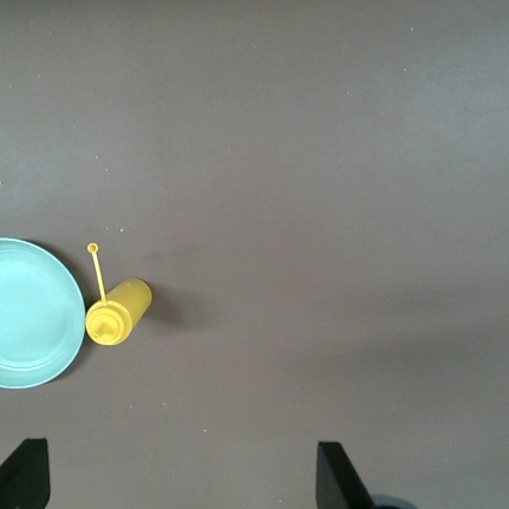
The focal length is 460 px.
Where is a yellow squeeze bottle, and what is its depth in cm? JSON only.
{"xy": [119, 315], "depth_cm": 45.8}
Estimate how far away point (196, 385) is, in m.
0.62
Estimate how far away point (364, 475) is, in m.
0.64
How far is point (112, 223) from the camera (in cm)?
58.6
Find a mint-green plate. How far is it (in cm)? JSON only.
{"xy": [8, 311], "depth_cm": 60.3}
